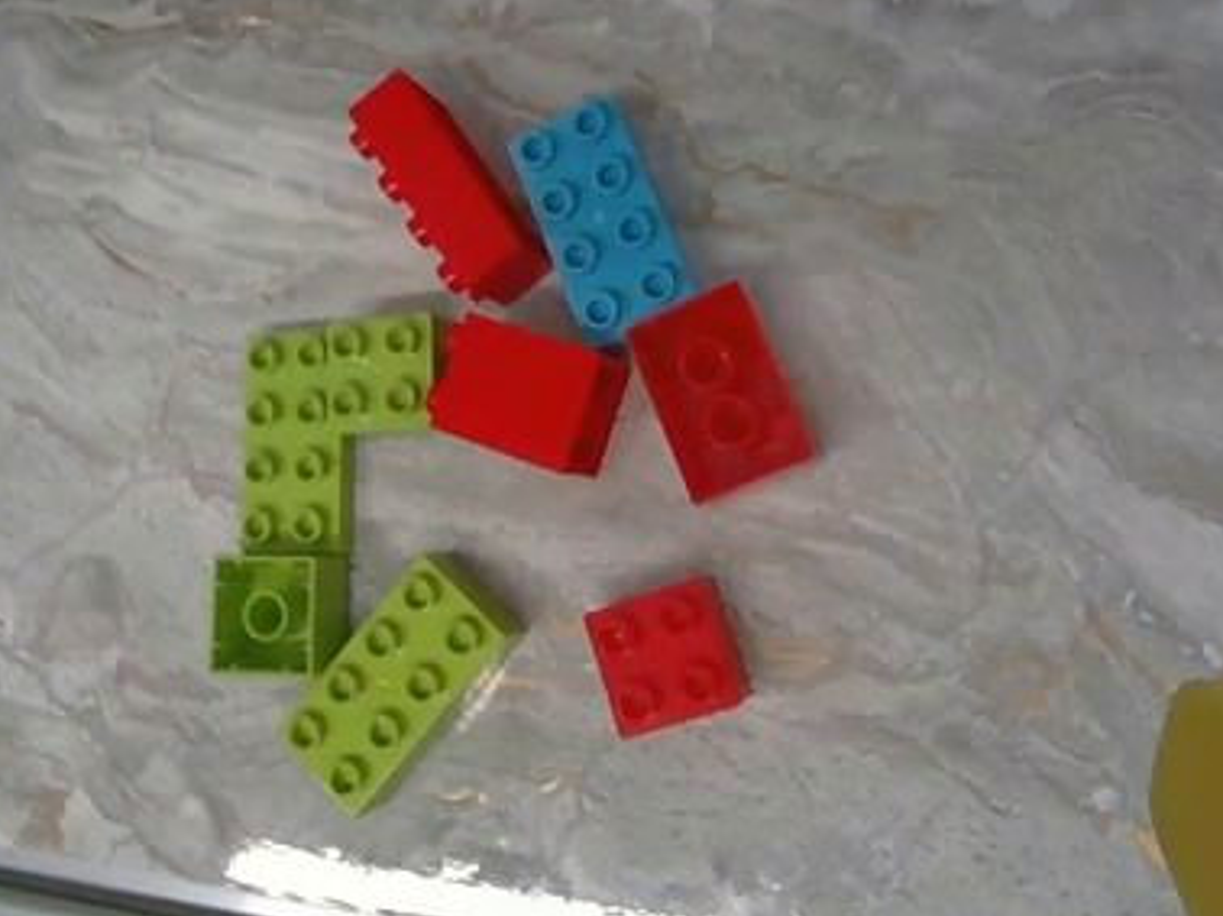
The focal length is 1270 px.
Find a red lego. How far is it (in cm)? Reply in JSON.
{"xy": [470, 224], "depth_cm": 33.3}
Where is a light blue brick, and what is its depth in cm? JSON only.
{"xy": [619, 260], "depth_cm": 32.9}
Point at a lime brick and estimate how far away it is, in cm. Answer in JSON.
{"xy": [360, 726], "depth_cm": 32.8}
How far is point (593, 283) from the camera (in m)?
0.33
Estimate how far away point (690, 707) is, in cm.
30.4
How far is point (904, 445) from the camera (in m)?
0.32
